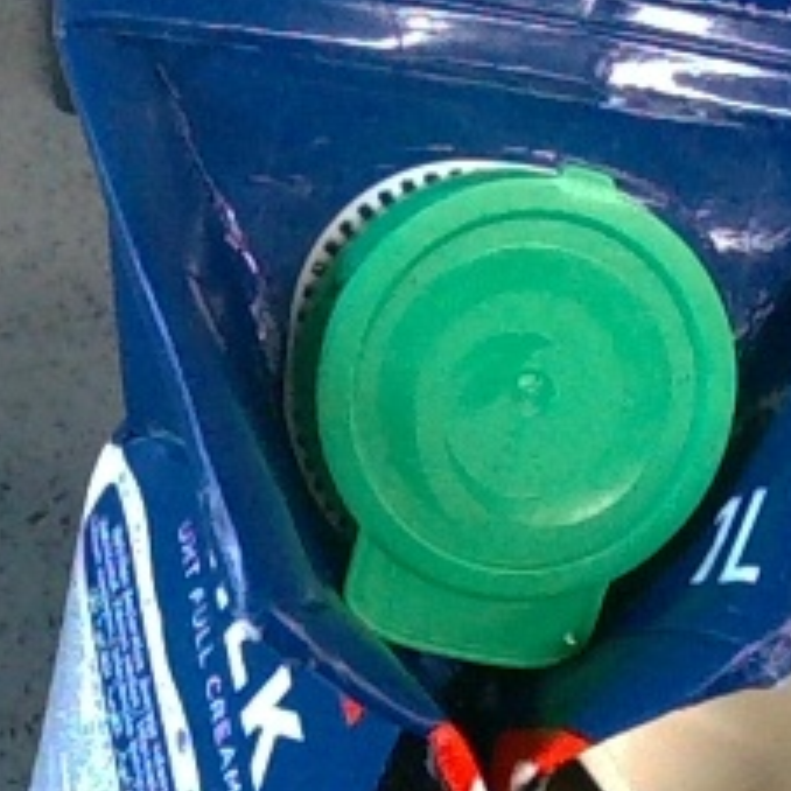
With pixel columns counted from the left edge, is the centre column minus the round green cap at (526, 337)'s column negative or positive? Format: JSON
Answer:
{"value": "negative"}
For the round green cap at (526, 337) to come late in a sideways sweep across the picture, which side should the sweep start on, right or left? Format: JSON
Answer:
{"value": "left"}
